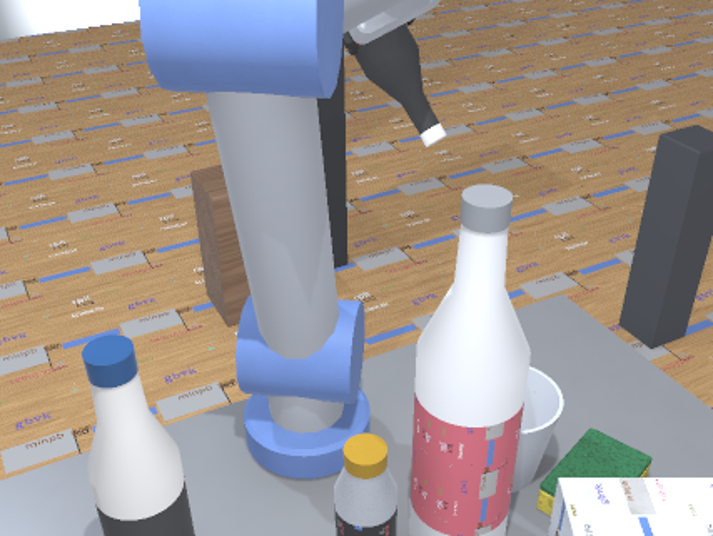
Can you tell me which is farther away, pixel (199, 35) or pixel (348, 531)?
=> Pixel (348, 531)
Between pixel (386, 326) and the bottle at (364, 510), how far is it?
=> Approximately 1.669m
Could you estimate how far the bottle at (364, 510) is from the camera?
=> Approximately 0.552m
